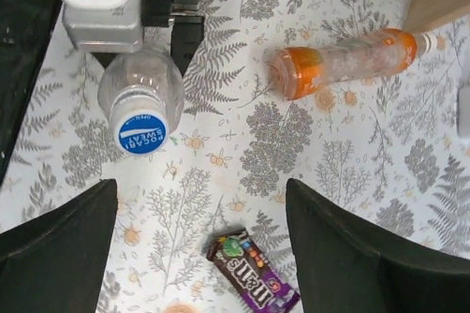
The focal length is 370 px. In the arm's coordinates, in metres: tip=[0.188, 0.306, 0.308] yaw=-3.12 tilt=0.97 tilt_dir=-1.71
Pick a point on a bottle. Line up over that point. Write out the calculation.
Bottle: at (382, 52)
Going straight down, the gripper lands at: (147, 176)
Error right in the picture: about 0.268 m
Error up in the picture: about 0.146 m
Picture right, in the arm's axes = (cos(yaw), sin(yaw)) = (cos(-3.12), sin(-3.12)) = (-1.000, -0.022)
Picture up, in the arm's axes = (-sin(yaw), cos(yaw)) = (0.022, -1.000)
Move = error right * picture right + error up * picture up = 0.268 * (-1.000, -0.022) + 0.146 * (0.022, -1.000) = (-0.265, -0.152) m
Goal = tip + move = (0.188, 0.306) + (-0.265, -0.152) = (-0.077, 0.154) m
Distance to move = sqrt((-0.265)^2 + (-0.152)^2) = 0.305 m
Lined up before the move (within 0.02 m)? 0.305 >= 0.02, so no
